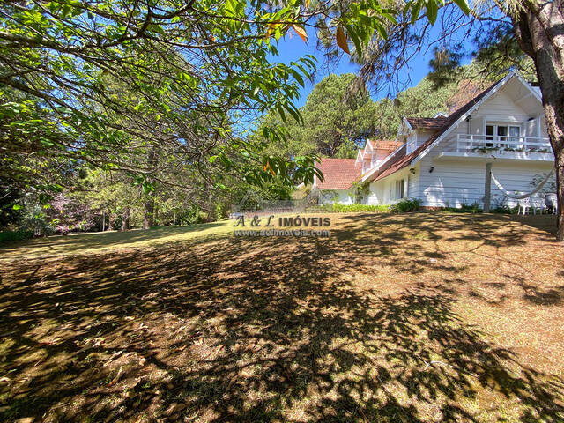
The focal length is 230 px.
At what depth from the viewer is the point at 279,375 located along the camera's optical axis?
212 centimetres

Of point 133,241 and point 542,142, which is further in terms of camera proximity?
point 542,142

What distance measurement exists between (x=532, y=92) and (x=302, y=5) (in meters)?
15.5

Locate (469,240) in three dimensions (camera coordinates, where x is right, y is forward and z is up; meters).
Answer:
(4.40, 5.48, -0.67)

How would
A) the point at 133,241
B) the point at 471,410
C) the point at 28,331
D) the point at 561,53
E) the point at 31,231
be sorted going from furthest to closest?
1. the point at 31,231
2. the point at 133,241
3. the point at 561,53
4. the point at 28,331
5. the point at 471,410

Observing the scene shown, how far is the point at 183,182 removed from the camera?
4.87 meters

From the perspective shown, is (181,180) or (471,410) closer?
(471,410)

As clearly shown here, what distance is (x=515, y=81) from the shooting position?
11.1 meters

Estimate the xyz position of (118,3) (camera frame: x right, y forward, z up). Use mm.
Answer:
(-1657, 2361, 2104)

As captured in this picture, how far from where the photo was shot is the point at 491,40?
6926 millimetres

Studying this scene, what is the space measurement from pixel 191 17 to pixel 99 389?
10.6 ft

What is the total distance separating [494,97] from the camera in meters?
11.7

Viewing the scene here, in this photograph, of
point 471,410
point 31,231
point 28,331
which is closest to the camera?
point 471,410

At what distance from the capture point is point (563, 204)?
15.3 ft

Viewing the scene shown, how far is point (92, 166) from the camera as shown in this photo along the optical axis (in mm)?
3525

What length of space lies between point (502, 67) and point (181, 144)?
10283 millimetres

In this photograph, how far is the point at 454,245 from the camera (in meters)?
5.26

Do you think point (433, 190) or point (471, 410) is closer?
point (471, 410)

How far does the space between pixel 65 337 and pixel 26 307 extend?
56.1 inches

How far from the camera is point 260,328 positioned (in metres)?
2.79

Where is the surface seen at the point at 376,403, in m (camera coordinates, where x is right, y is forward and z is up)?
(0.76, 1.87, -1.54)

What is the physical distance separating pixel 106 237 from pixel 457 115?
60.7ft

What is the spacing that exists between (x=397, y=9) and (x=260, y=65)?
2.68m
